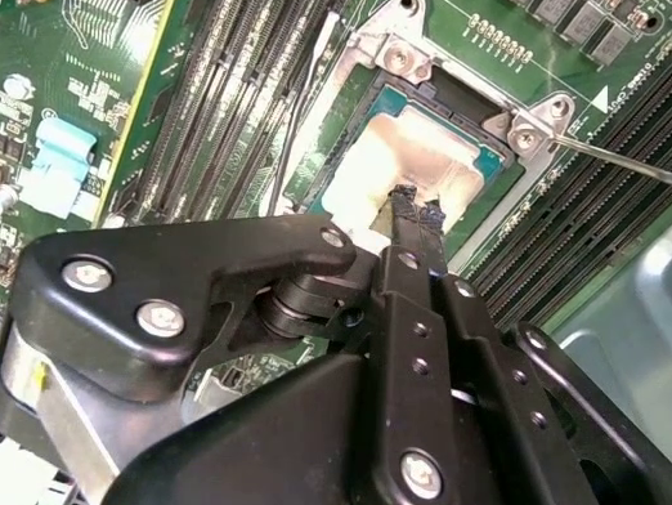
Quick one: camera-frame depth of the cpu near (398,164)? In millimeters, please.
~161 millimeters

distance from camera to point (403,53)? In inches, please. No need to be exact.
~6 inches

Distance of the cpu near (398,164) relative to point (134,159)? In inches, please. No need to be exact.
~3 inches

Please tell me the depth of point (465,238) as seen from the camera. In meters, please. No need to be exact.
~0.18 meters

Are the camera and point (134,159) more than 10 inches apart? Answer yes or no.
no

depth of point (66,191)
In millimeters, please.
~181 millimeters

